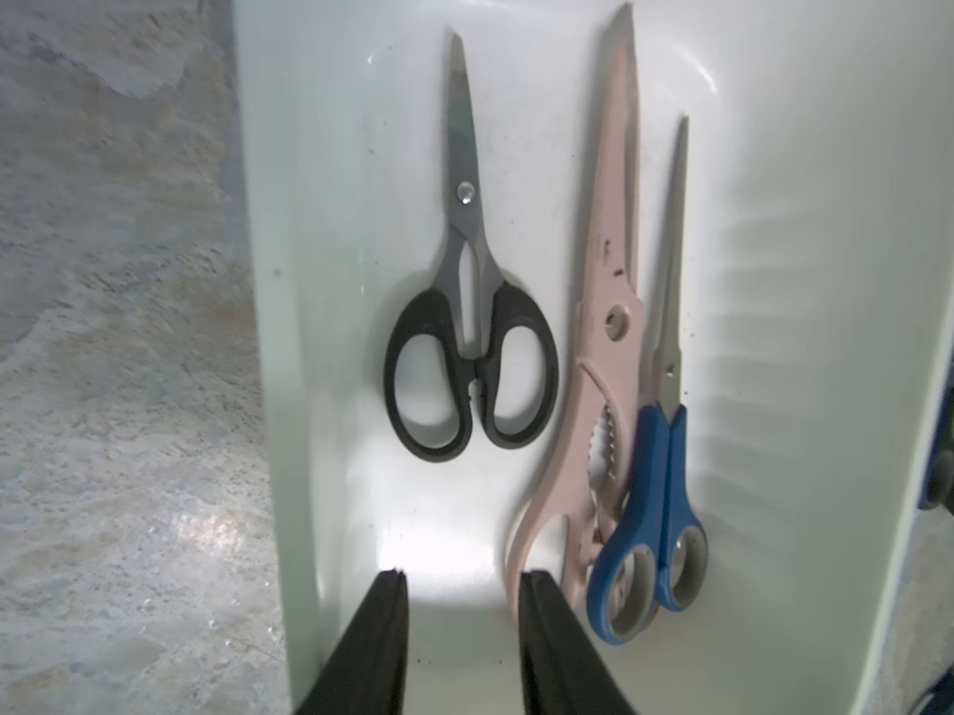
Query: From the blue scissors at [659, 544], is the big black-handled scissors at [508, 308] down or up in the frame?
Result: up
Query: Compared with the gripper, is the blue scissors at [659, 544] farther left? Answer yes or no.
Result: no
Query: left or right: which way does the blue scissors at [659, 544] go to reach the big black-handled scissors at [508, 308]?
Result: left
